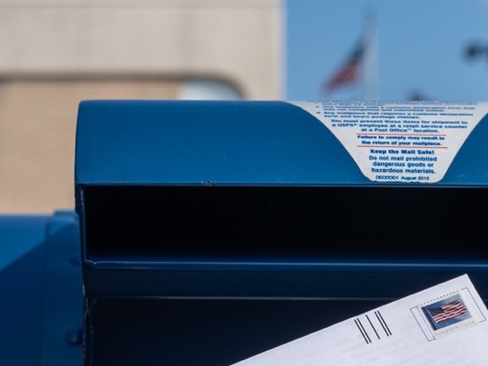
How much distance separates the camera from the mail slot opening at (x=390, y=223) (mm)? 910 millimeters
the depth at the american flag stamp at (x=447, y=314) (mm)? 843 millimeters
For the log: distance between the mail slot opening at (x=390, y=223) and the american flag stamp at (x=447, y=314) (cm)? 9.3 centimeters
